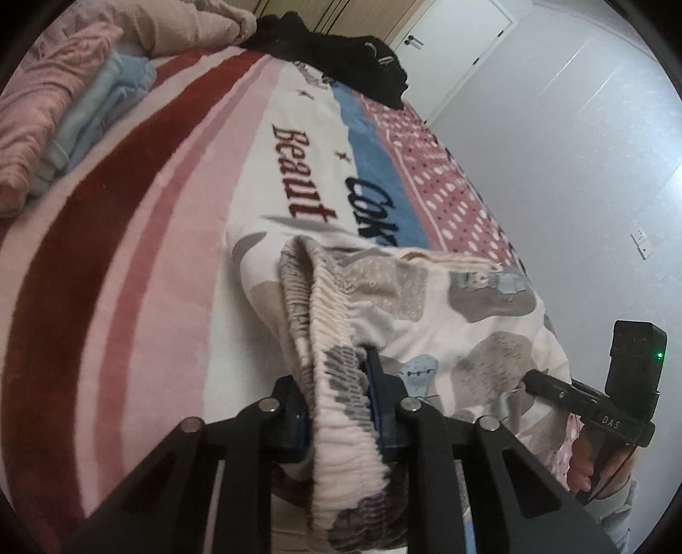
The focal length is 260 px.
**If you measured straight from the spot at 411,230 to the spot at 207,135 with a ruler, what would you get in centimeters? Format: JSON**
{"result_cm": 25.6}

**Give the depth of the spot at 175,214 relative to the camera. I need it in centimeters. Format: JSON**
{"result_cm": 15.6}

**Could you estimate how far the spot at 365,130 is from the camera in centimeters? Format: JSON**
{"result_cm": 41.2}

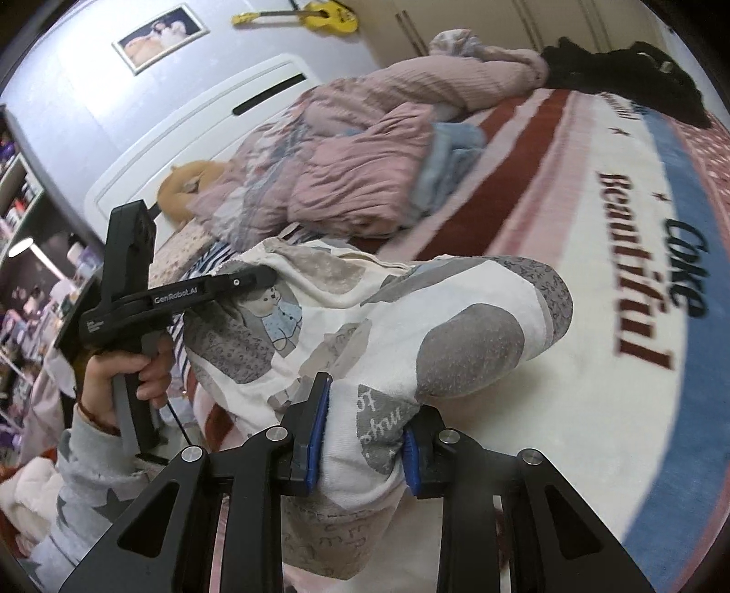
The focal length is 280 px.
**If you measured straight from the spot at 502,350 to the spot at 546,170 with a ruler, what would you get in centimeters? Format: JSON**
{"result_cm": 35.6}

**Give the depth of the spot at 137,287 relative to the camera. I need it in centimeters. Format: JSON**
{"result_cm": 17.5}

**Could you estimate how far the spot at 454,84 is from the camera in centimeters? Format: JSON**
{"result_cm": 50.1}

